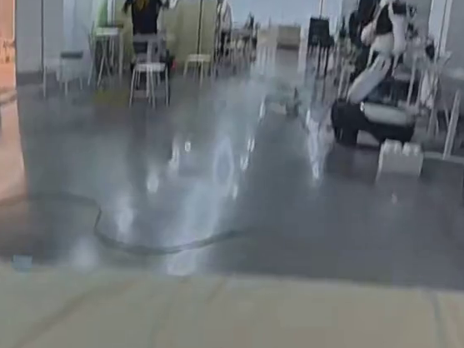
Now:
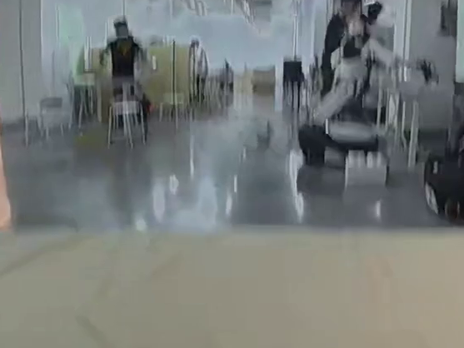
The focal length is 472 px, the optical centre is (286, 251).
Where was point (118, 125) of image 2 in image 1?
[140, 83]
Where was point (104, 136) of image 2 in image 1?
[124, 93]
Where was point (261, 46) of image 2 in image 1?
[288, 1]
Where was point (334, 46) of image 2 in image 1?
[368, 15]
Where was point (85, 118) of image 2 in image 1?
[105, 72]
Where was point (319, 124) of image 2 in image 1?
[353, 102]
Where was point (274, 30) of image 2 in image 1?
out of view
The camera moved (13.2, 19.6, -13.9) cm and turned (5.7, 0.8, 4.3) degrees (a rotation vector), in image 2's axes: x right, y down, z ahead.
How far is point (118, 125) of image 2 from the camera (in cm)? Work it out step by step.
In image 1: (140, 83)
Lens distortion: too large to triangulate
Depth by eye ≈ 531.0 cm
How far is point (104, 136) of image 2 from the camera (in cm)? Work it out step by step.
In image 1: (124, 93)
Lens distortion: too large to triangulate
Depth by eye ≈ 540.8 cm
